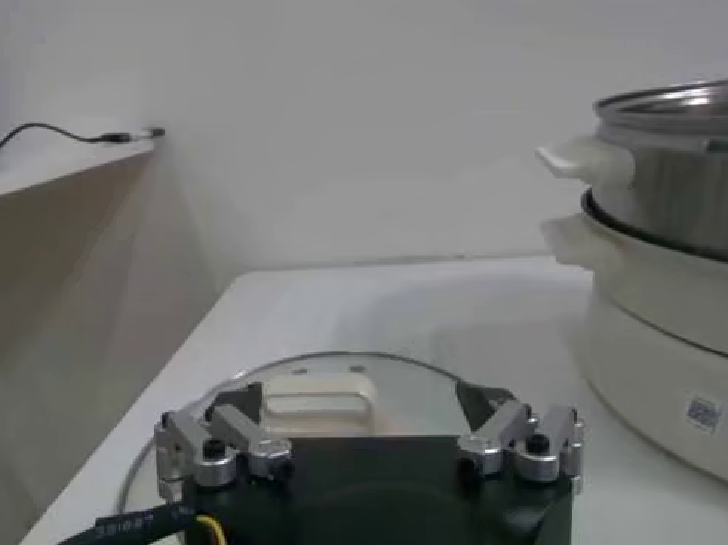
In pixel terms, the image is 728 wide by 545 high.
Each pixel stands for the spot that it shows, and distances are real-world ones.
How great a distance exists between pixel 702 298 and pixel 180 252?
26.42 inches

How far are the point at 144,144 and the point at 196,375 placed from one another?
36.5cm

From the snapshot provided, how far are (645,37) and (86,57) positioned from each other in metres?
0.729

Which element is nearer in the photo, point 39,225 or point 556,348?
point 556,348

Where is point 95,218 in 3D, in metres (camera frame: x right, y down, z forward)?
(-0.424, -0.085, 0.742)

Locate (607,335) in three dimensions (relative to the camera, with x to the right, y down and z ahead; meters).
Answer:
(0.172, 0.045, 0.354)

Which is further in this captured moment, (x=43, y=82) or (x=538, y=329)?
(x=43, y=82)

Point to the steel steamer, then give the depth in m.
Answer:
(716, 193), 0.252 m

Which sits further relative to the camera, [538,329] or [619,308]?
[538,329]

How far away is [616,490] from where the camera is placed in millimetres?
309

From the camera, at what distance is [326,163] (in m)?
0.681

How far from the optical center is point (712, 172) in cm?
25.1

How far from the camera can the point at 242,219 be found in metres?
0.720

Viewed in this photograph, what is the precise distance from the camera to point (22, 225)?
0.758 meters

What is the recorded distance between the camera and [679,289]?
28.3 centimetres

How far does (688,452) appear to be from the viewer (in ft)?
0.986

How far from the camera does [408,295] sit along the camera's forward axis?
0.604m

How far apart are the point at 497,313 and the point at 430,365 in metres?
0.128
